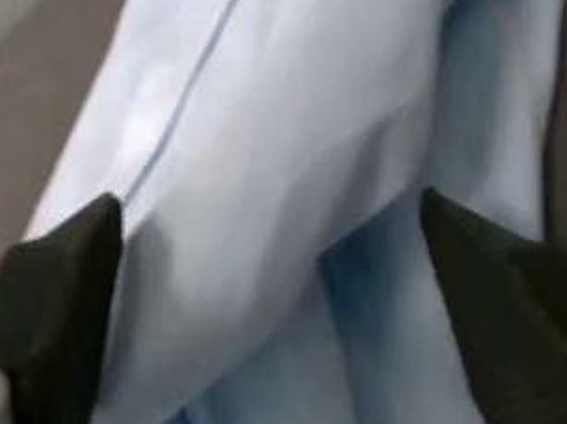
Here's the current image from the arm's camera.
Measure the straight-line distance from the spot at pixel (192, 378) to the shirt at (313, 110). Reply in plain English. The estimated distance from the shirt at (313, 110) to the spot at pixel (192, 378) is 5.6 centimeters.
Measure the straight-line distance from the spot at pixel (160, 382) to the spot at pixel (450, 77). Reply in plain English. The estimated distance from the spot at pixel (450, 77) to the spot at pixel (160, 382) is 11.2 centimeters.
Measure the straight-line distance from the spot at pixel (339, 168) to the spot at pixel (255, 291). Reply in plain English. The estimated distance from the spot at pixel (255, 291) to the spot at pixel (339, 168) is 3.0 centimeters.
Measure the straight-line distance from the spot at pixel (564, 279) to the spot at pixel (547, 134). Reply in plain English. The estimated distance from the spot at pixel (547, 134) to the spot at pixel (564, 279) is 8.8 centimeters.
